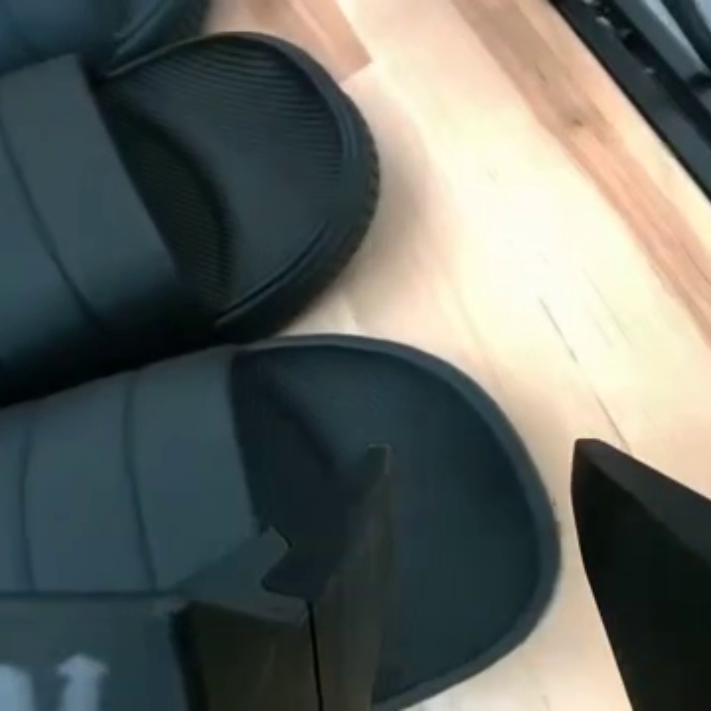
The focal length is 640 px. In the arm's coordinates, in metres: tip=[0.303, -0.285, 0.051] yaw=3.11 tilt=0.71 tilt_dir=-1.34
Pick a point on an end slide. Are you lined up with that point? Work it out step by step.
End slide: pixel (269, 474)
Spot straight below the gripper: (509, 495)
Offset right in the image ~ -0.049 m
Offset up in the image ~ 0.004 m
Image right, in the arm's axes = (cos(yaw), sin(yaw)) = (cos(3.11), sin(3.11)) = (-1.000, 0.032)
Image up, in the arm's axes = (-sin(yaw), cos(yaw)) = (-0.032, -1.000)
Move = offset right * image right + offset up * image up = -0.049 * (-1.000, 0.032) + 0.004 * (-0.032, -1.000) = (0.049, -0.006) m
Target = tip + move = (0.303, -0.285) + (0.049, -0.006) = (0.352, -0.291) m
Distance to move = sqrt(0.049**2 + (-0.006)**2) = 0.049 m
Lined up (within 0.02 m)? 0.049 >= 0.02, so no
